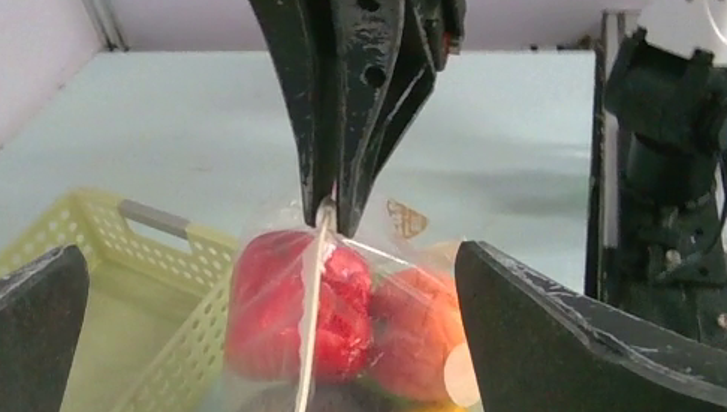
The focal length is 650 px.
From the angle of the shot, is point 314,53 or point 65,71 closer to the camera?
point 314,53

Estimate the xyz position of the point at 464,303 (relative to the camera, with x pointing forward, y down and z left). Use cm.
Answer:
(15.0, 2.2, -2.2)

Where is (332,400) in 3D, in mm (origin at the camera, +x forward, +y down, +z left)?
(281, 83, 14)

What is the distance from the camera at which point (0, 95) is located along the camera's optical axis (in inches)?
31.31

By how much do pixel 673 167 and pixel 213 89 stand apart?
0.53 metres

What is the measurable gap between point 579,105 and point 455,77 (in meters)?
0.14

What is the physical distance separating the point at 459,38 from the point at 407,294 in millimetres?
113

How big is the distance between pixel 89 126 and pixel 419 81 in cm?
64.1

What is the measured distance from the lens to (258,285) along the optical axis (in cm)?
28.0

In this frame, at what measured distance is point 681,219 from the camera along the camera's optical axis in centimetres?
54.6

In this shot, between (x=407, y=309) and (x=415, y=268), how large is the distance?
1.9 centimetres

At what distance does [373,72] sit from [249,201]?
0.44 meters

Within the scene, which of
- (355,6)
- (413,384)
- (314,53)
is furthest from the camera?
(413,384)

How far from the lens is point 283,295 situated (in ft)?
0.87

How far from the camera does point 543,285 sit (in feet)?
0.40

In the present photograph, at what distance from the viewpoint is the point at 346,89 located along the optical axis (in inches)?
9.25

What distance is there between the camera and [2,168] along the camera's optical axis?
2.457 feet

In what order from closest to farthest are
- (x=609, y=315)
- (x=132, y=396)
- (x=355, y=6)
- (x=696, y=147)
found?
(x=609, y=315) < (x=355, y=6) < (x=132, y=396) < (x=696, y=147)

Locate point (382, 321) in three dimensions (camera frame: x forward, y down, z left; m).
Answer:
(0.294, 0.051, -0.007)

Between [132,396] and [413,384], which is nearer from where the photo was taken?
[413,384]

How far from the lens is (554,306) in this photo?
0.362ft

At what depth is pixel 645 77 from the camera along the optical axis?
0.48m

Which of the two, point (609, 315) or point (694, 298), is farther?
point (694, 298)
